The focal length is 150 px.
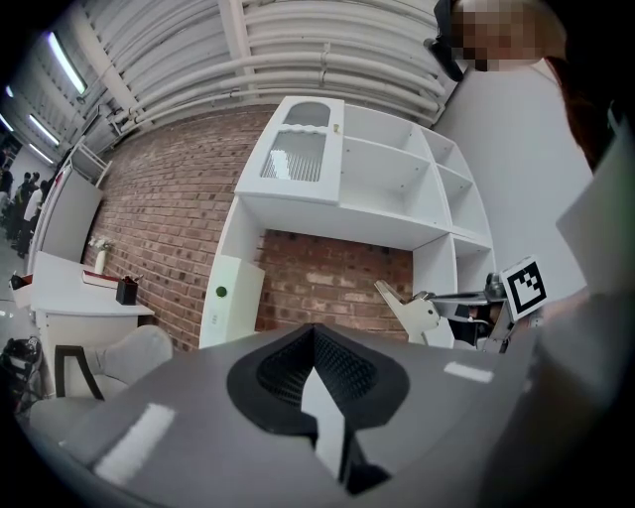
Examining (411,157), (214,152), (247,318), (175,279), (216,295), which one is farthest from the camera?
(214,152)

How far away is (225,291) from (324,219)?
35.8cm

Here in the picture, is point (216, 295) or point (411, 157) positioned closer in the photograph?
point (216, 295)

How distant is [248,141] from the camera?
34.77 inches

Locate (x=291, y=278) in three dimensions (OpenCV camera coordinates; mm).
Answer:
(-101, 122, 655)

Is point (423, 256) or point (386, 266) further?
point (386, 266)

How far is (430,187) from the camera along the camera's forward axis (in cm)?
50.4

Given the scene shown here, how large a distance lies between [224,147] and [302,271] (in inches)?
41.65

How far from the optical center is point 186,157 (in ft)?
2.785

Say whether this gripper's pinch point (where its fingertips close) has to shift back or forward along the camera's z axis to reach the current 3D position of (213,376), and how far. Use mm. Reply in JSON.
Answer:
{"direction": "back", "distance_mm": 68}

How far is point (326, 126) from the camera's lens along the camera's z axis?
1.597ft

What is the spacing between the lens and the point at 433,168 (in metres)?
0.487

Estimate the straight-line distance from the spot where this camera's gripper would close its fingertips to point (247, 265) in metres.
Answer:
0.331

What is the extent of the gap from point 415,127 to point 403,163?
0.333 meters

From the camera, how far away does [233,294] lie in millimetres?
318

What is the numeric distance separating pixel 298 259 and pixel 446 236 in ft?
1.967

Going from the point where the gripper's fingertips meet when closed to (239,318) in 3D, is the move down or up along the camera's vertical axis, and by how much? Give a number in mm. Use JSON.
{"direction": "down", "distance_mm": 133}

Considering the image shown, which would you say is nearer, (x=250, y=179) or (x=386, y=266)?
(x=250, y=179)

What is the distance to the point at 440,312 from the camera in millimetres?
189

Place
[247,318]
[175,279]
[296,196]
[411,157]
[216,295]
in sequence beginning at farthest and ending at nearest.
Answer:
[175,279] > [411,157] > [247,318] > [296,196] > [216,295]

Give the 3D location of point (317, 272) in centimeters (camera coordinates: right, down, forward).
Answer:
(1.4, 9.7, 66.6)

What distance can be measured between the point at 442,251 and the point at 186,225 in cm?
122.2

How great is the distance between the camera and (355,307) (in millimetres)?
632

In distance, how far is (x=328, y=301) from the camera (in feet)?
2.085

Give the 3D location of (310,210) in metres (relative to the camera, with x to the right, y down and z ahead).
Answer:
(-0.011, -0.122, 0.444)

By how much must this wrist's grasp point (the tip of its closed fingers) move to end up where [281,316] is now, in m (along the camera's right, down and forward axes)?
(-0.149, 0.230, 0.501)

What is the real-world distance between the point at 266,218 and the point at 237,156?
0.679 m
